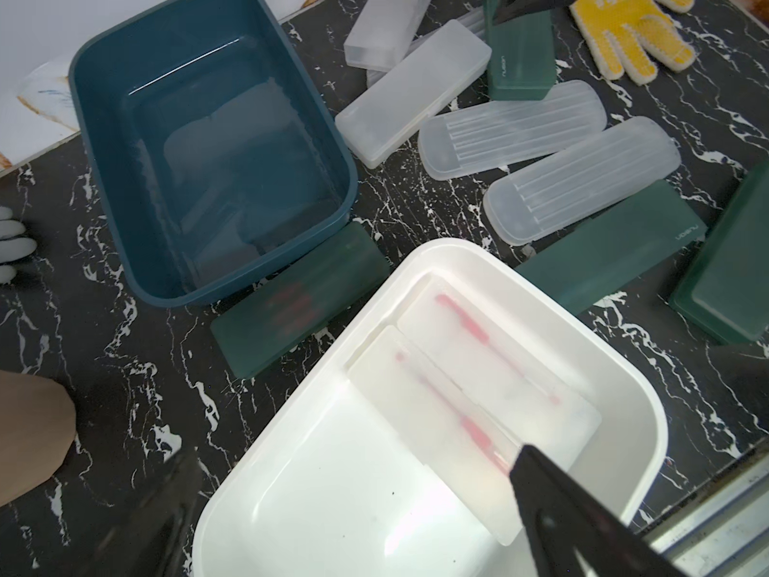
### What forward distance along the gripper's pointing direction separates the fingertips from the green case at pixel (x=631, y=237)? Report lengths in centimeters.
Around 25.7 centimeters to go.

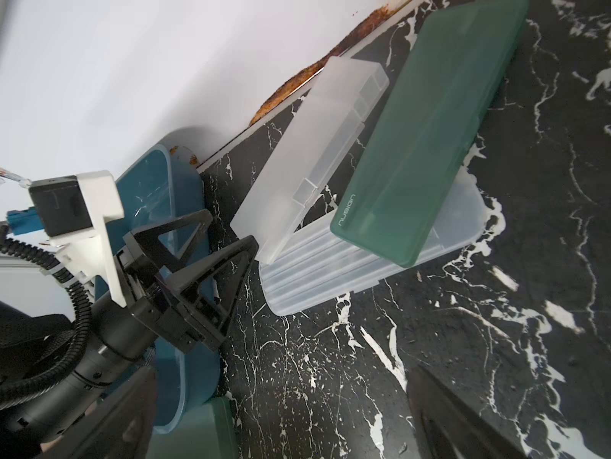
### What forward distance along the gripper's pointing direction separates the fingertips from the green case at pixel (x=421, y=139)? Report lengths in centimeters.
Around 14.1 centimeters to go.

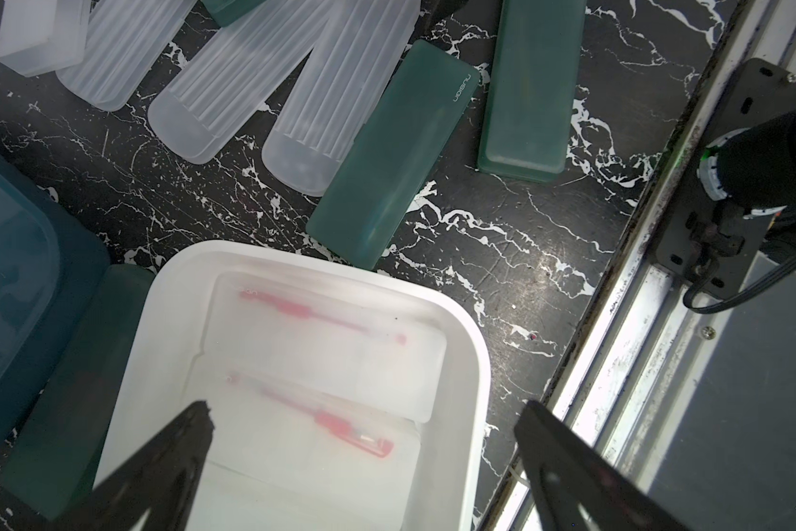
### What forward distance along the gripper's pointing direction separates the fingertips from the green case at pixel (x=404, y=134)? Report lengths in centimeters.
Around 22.8 centimeters to go.

